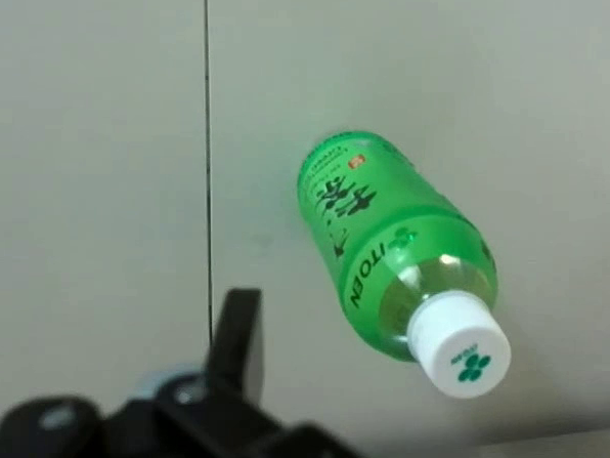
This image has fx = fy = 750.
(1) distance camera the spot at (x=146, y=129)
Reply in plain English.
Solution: Somewhere near 43 cm.
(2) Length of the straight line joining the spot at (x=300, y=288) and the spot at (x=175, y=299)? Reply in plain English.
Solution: Somewhere around 8 cm.
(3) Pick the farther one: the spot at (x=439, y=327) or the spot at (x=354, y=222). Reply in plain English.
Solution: The spot at (x=354, y=222) is further.
